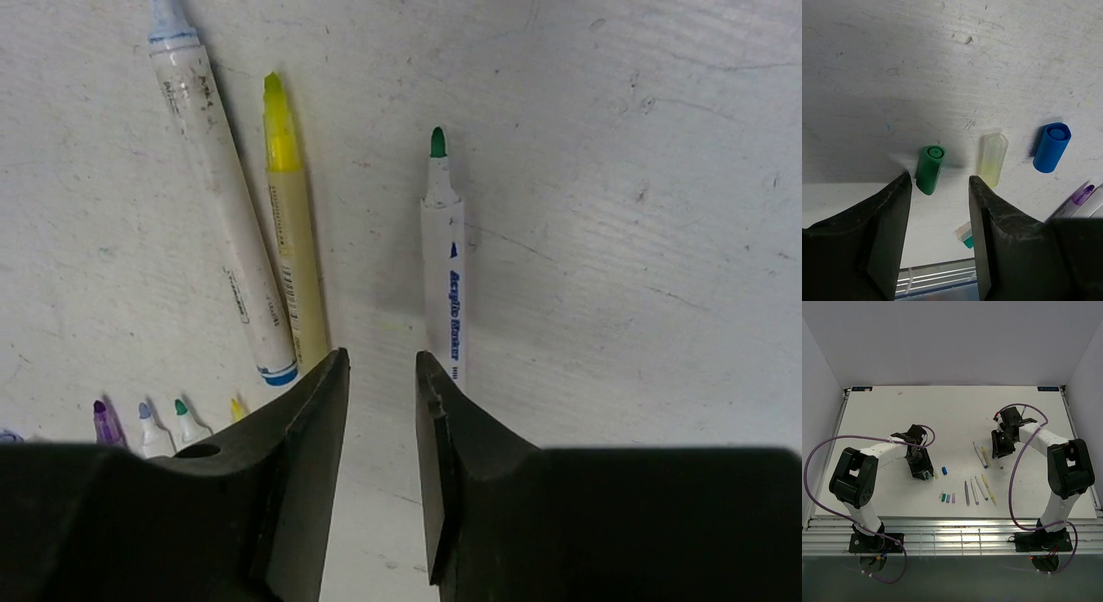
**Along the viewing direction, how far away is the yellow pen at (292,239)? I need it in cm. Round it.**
16cm

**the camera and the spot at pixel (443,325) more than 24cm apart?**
no

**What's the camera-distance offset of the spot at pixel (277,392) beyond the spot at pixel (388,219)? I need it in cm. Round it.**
5cm

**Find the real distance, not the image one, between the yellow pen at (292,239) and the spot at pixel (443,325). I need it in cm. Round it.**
6cm

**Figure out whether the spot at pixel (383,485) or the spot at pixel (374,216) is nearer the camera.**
the spot at pixel (374,216)

